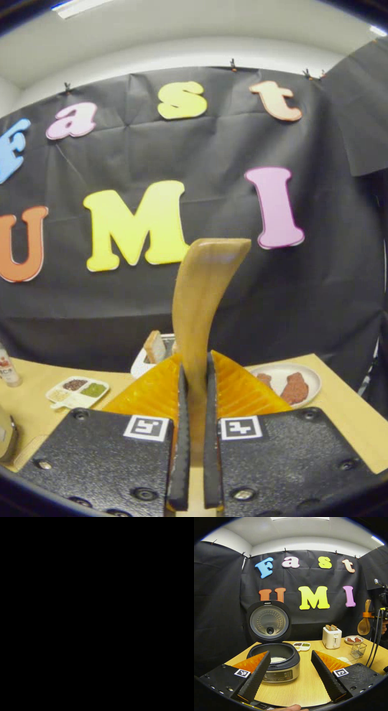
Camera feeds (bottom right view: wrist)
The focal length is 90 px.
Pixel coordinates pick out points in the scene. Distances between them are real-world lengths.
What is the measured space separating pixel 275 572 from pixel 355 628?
1.28 metres

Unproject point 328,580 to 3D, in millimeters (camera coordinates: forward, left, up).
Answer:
(886, -441, 449)

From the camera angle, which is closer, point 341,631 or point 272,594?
point 341,631

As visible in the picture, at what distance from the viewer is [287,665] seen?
9.19 inches

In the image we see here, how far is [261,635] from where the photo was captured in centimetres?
40.8

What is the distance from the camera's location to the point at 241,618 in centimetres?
87.4

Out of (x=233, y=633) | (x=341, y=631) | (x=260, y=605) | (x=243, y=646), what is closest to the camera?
(x=260, y=605)

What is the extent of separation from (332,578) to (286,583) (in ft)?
1.86

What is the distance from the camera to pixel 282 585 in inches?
36.10

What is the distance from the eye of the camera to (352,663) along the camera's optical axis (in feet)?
1.01

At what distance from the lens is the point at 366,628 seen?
0.966ft

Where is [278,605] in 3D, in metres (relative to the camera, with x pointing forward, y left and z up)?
(0.388, 0.057, 0.044)

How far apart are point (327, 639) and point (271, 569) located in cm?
104.4

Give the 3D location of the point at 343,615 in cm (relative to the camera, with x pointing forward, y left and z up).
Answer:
(86.0, -61.1, -1.8)

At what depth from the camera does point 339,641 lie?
542 millimetres

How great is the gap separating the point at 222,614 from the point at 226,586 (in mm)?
333

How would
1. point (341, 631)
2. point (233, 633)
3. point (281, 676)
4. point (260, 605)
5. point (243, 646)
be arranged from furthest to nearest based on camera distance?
1. point (243, 646)
2. point (233, 633)
3. point (341, 631)
4. point (260, 605)
5. point (281, 676)

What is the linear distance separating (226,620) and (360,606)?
5.071 ft

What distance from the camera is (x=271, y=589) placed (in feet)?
3.02

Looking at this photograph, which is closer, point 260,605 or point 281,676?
point 281,676

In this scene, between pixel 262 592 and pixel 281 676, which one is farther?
pixel 262 592

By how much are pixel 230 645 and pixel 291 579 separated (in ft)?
3.51

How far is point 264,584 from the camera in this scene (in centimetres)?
92.3
